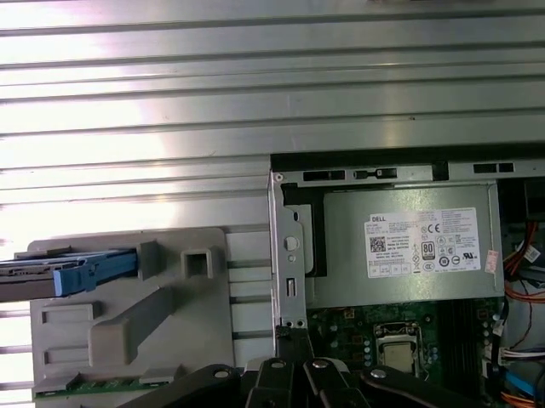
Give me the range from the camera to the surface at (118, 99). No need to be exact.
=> around 0.38 m
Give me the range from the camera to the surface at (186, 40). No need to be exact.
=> around 0.39 m
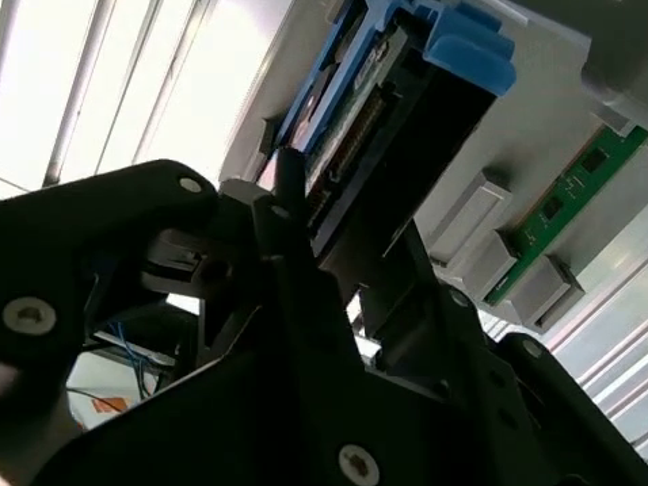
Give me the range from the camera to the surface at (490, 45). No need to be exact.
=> around 0.11 m
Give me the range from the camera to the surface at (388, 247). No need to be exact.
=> around 0.13 m
